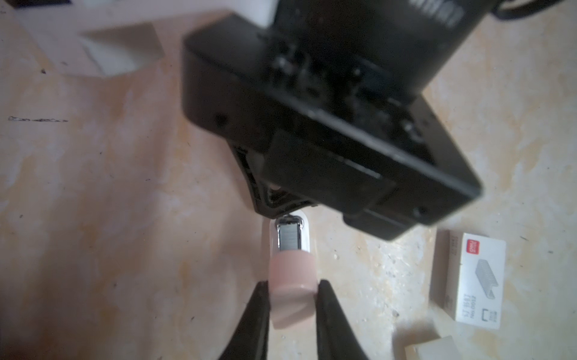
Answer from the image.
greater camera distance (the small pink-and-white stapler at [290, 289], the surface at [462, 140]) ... the surface at [462, 140]
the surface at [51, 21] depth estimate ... 6.1 centimeters
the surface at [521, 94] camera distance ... 16.0 centimeters
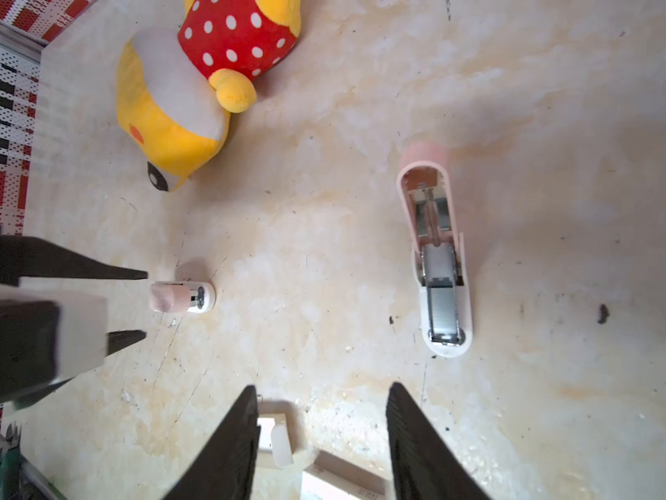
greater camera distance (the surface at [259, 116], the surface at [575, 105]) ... the surface at [259, 116]
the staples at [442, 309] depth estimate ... 16.1 centimeters
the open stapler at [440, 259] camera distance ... 16.0 centimeters
